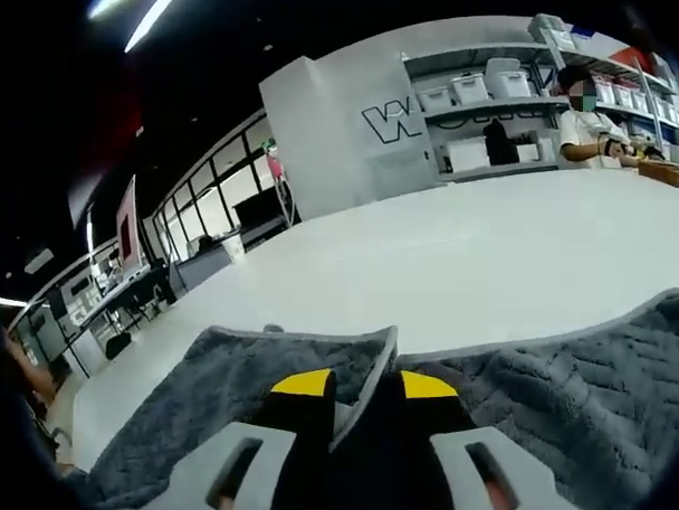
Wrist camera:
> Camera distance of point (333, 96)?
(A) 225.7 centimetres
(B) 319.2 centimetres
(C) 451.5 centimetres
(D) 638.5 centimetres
(A) 225.7 centimetres
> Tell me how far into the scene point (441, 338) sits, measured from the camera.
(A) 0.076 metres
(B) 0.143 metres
(B) 0.143 metres
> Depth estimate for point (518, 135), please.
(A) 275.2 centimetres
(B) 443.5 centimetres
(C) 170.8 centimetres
(C) 170.8 centimetres
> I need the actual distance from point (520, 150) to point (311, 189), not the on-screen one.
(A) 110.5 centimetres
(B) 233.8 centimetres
(B) 233.8 centimetres
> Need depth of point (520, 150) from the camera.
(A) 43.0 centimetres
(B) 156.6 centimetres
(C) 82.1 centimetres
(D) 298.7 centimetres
(B) 156.6 centimetres
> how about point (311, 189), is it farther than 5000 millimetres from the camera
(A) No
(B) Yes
(A) No
